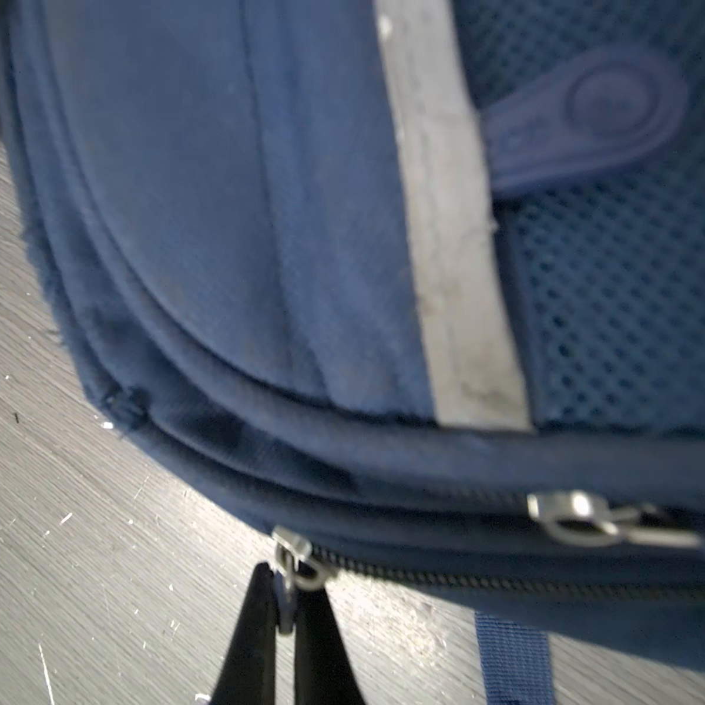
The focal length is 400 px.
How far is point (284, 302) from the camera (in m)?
0.062
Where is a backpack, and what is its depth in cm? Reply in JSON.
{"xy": [453, 262], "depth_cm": 5.5}
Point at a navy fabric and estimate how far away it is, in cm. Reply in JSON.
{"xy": [512, 647], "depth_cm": 14.4}
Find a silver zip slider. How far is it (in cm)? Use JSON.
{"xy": [293, 547], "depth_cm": 8.2}
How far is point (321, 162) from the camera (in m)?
0.058
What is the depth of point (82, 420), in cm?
21.0
